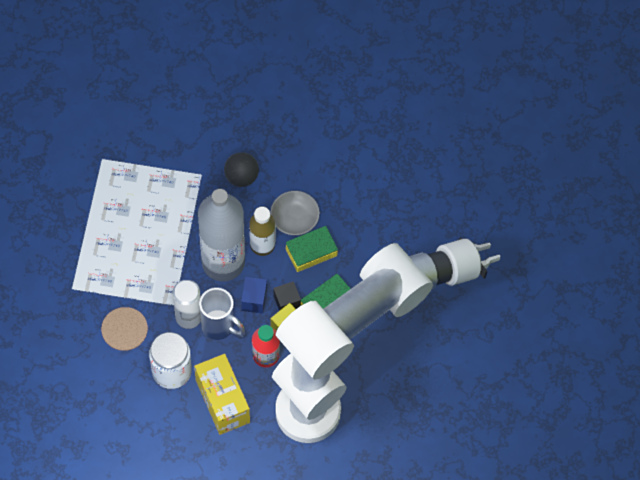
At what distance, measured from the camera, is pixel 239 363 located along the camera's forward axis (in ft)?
14.087

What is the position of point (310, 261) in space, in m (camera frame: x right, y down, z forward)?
(-0.019, 0.043, 4.355)

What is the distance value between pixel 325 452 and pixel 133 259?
22.29 inches

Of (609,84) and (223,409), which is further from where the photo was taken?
(609,84)

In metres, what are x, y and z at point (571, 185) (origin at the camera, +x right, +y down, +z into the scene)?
(0.522, -0.113, 4.469)

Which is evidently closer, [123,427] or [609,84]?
[123,427]

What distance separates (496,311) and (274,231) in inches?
18.78

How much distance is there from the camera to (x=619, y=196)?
14.636 ft

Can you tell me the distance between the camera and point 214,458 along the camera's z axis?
4.211m

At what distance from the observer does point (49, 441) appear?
4.219 m

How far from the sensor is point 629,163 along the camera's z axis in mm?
4493

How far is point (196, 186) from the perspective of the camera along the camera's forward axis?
445.2cm

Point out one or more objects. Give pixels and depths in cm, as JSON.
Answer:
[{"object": "jar", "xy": [170, 360], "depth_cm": 416.8}, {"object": "sponge", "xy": [311, 249], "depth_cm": 436.2}]

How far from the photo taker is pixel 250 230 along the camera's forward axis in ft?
14.154

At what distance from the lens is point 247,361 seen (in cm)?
429.6

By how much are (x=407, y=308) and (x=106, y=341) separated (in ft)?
2.015

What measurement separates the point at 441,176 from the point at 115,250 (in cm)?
69.2
